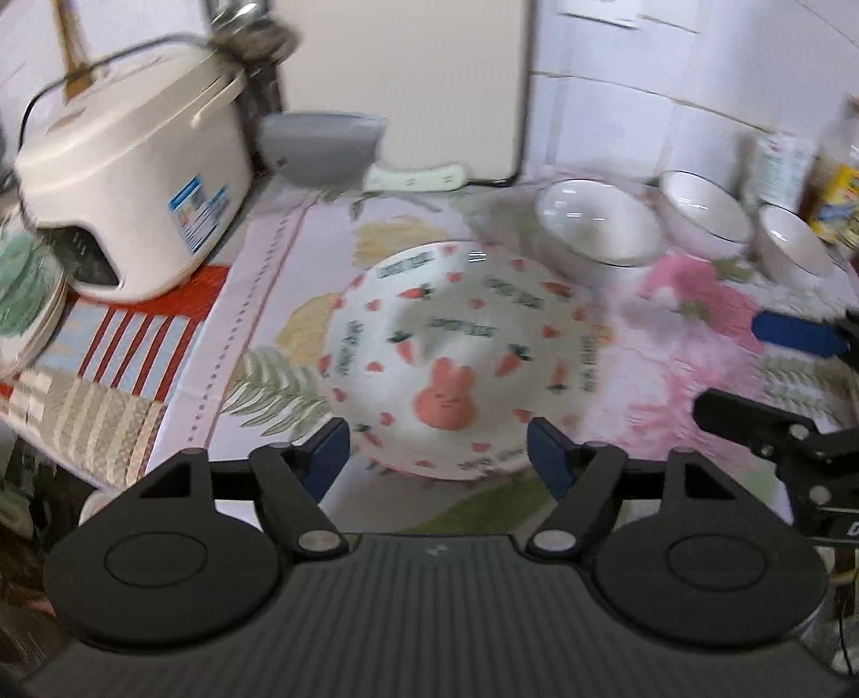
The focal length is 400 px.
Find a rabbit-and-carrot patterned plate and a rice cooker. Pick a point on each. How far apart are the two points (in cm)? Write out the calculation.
Rabbit-and-carrot patterned plate: pixel (455, 342), depth ≈ 31.2 cm
Rice cooker: pixel (135, 180), depth ≈ 24.8 cm
Difference across the image ≈ 29.7 cm
Depth difference = 31.2 - 24.8 = 6.4 cm
Distance = sqrt(difference across the image^2 + depth difference^2) = sqrt(29.7^2 + 6.4^2) = 30.4 cm
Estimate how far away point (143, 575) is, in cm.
4.2
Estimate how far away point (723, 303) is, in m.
0.339
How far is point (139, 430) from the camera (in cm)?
27.3
